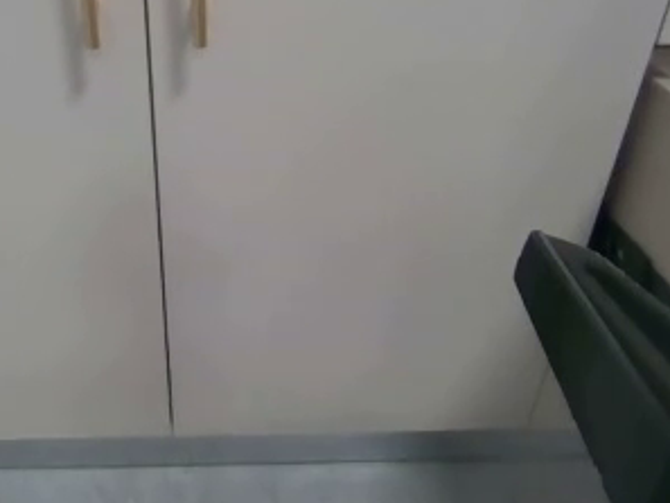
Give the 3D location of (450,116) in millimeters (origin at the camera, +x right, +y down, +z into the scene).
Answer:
(94, -115, 663)

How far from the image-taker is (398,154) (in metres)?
0.68

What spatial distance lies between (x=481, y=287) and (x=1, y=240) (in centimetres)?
47.4

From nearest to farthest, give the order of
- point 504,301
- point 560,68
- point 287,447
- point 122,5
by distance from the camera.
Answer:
point 122,5
point 560,68
point 504,301
point 287,447

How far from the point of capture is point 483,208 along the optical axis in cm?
72.4

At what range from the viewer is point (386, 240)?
725 mm

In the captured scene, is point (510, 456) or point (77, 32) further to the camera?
point (510, 456)

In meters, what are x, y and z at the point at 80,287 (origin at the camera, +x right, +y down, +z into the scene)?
(-0.250, 0.034, 0.692)

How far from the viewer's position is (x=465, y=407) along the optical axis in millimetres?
875

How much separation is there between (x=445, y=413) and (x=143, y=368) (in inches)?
13.87

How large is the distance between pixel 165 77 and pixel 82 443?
50.5cm

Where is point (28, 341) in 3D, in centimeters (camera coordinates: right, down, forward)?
(-31.7, 9.2, 71.8)

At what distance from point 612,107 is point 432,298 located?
0.774ft

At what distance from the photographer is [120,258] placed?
0.68 meters

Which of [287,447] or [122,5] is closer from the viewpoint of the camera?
[122,5]

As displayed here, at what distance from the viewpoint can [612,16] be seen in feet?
2.10

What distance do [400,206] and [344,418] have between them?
0.931 ft

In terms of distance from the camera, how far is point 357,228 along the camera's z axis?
712 mm

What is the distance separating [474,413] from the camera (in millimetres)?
882

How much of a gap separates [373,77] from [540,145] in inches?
6.61

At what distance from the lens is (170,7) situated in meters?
0.57

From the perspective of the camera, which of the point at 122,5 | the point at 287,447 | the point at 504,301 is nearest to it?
the point at 122,5

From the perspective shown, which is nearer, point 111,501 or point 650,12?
point 650,12
